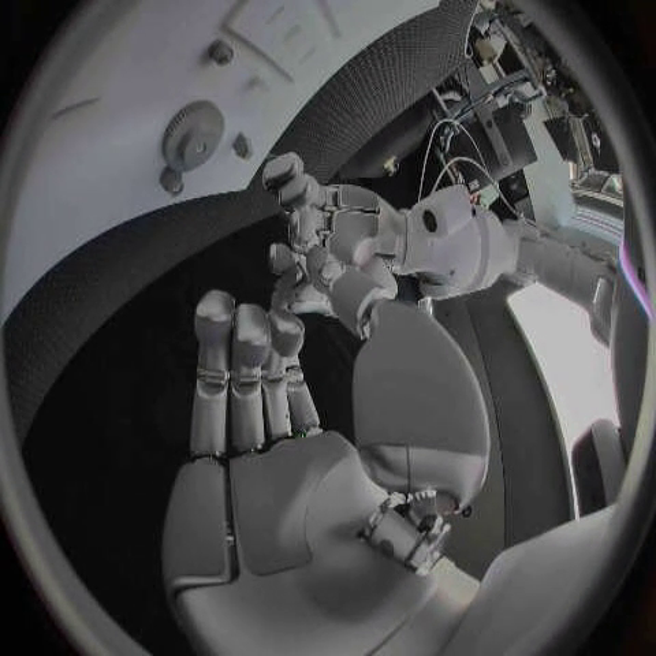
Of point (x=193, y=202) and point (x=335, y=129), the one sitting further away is point (x=335, y=129).
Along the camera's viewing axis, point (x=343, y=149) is 43.3 centimeters out.
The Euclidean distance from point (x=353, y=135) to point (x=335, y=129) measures 11.8 centimeters.
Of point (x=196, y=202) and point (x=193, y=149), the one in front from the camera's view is point (x=193, y=149).
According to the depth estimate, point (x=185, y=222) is 20.7 centimeters from the camera.
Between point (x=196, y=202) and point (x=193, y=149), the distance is 11.4 centimeters.
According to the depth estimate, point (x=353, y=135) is 38.2 centimeters from the camera.
